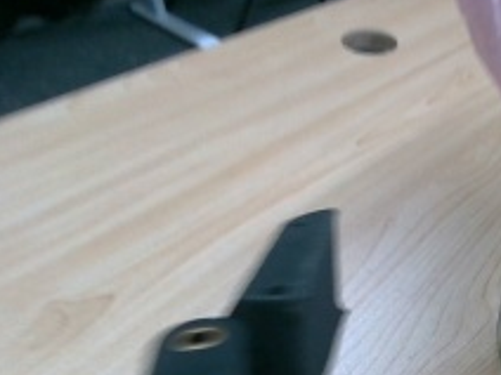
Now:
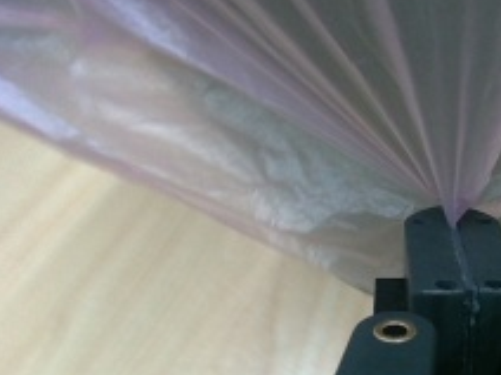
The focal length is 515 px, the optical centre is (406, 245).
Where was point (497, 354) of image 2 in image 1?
on the gripper
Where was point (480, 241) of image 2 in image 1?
on the gripper
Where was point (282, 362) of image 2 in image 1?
out of view
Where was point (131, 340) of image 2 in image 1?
out of view
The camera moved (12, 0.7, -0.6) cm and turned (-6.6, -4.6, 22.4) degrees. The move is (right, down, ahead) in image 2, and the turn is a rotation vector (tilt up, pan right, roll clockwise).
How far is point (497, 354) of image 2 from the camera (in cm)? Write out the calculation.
Match in image 1: it moves with the camera, so can't triangulate
Estimated depth ≈ 8.5 cm
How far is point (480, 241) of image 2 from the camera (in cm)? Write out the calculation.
Match in image 1: it moves with the camera, so can't triangulate
Estimated depth ≈ 10.2 cm
